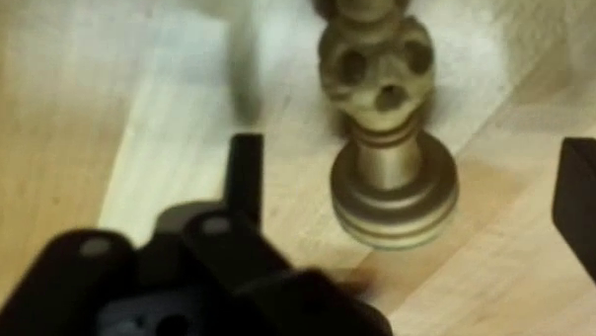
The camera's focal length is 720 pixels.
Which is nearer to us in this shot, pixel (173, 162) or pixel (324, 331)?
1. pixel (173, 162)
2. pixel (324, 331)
2
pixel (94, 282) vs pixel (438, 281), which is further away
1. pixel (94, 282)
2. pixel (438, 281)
2
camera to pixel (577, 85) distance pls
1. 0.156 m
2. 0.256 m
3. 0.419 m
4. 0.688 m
1
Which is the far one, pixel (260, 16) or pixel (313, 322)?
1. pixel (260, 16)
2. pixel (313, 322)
1
